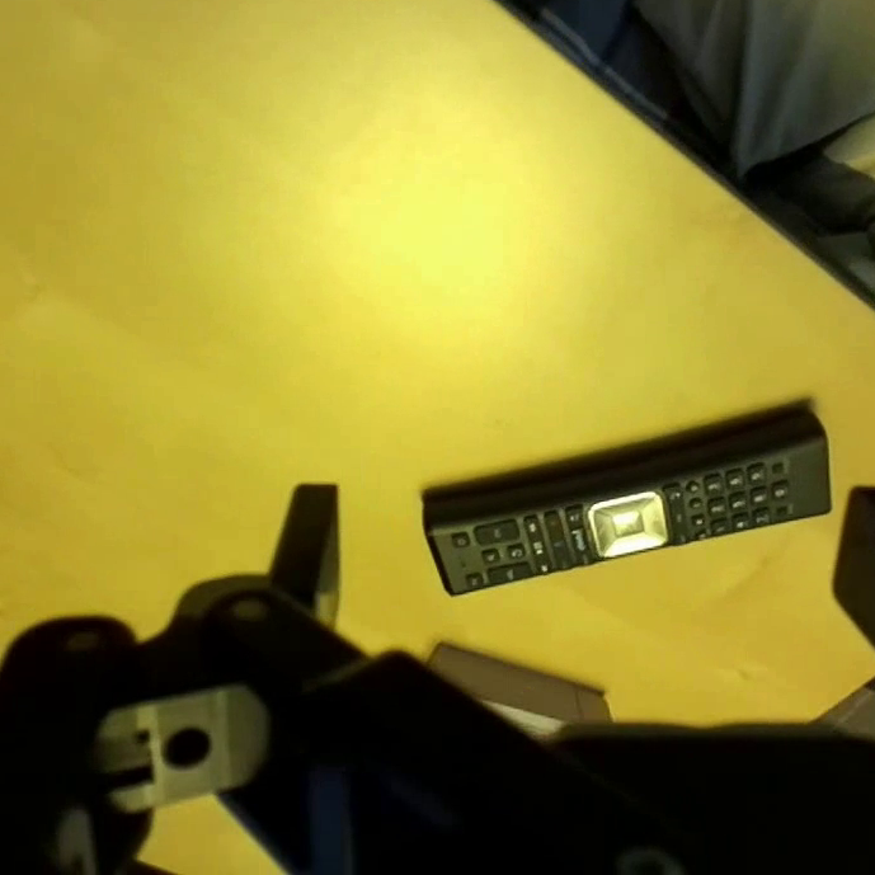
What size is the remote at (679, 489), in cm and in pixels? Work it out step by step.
Physical size ≈ 18.2 cm
Edge pixels: (431, 546), (826, 457)
Apparent size = √((826 - 431)² + (546 - 457)²) = 405 px
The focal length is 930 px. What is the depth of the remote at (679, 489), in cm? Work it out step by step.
Depth = focal length · physical size / apparent size = 930 · 18.2 / 405 = 41.8 cm
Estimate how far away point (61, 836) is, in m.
0.080
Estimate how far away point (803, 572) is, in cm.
48.2
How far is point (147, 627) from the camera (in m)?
0.500
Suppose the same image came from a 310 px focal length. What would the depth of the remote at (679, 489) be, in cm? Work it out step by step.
Depth = focal length · physical size / apparent size = 310 · 18.2 / 405 = 13.9 cm
